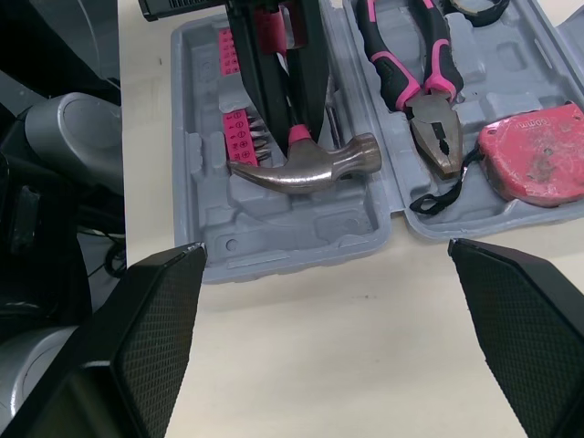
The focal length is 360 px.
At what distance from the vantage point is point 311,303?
0.193 meters

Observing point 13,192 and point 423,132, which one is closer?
point 423,132

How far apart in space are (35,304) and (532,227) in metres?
0.341

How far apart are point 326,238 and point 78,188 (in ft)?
0.934

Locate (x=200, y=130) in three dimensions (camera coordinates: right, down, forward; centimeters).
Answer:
(-6.4, -6.1, 24.0)

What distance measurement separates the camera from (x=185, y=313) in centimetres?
8.4

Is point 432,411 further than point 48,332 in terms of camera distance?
No

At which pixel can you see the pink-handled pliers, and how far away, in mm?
(430,73), 221 mm

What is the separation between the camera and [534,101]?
8.23 inches

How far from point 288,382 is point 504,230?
0.137m

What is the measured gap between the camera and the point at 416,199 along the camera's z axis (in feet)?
0.641

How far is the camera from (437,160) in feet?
0.659

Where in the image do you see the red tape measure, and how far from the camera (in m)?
(534, 151), 0.192 m

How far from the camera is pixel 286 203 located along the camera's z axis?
0.681 feet

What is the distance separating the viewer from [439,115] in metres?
0.211

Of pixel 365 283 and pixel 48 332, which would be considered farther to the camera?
pixel 48 332

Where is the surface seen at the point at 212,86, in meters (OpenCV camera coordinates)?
(-0.059, -0.094, 0.251)

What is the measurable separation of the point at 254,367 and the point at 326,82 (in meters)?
0.147

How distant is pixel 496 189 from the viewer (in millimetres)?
197
